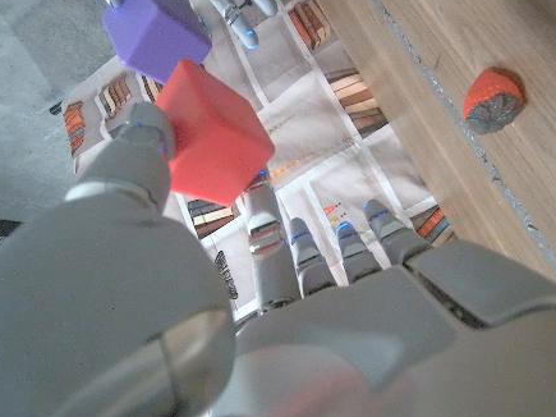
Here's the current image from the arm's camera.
the purple block located at <155, 21>/the red block located at <212, 129> farther from lens:
The purple block.
which farther the spot at <509, 67> or the spot at <396, 109>:
The spot at <396, 109>.
camera depth of the spot at <224, 215>:
70 cm.
Euclidean distance the red block located at <212, 129> to the purple block located at <155, 21>:
9 cm.
the spot at <380, 170> / the spot at <224, 215> distance:
37 cm.
distance from camera to the spot at <375, 108>:
63 cm.
